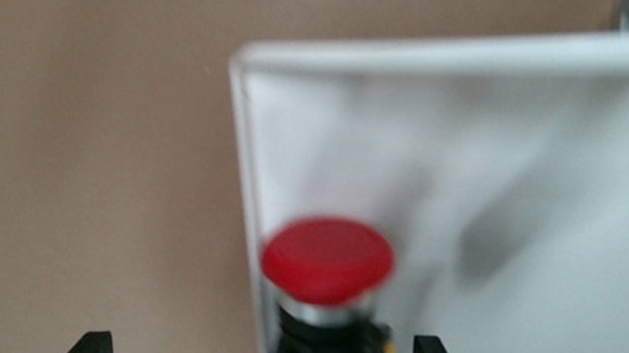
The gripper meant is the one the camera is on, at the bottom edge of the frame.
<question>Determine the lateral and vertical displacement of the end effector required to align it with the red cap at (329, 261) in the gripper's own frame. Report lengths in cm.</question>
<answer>right: 2.1, up: 2.2</answer>
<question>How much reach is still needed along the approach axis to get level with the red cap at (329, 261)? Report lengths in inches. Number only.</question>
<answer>0.8</answer>
